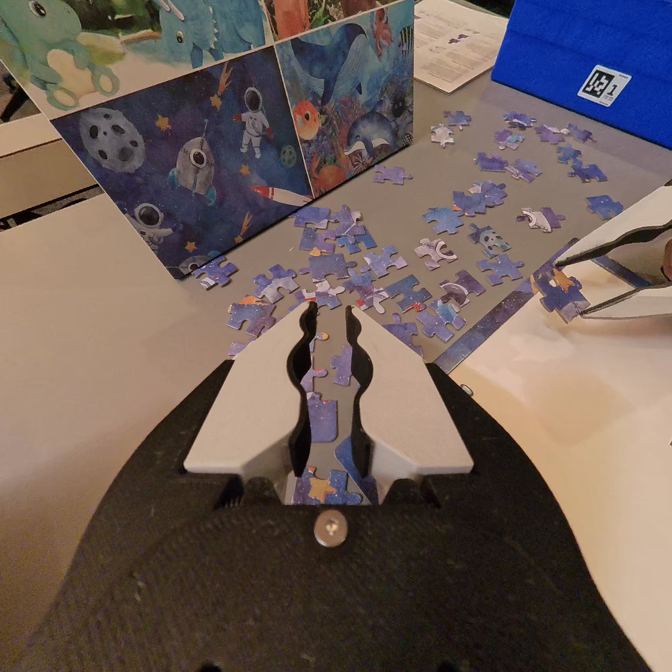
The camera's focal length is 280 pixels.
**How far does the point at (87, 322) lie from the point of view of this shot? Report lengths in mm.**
Around 215 mm.

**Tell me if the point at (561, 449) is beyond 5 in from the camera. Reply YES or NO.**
YES

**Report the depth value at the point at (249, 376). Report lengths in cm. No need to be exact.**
Looks like 9 cm.

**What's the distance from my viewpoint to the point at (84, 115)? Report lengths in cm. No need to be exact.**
Roughly 16 cm.

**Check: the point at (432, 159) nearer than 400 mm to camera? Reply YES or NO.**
YES

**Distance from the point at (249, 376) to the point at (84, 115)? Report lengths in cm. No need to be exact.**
Just about 19 cm.

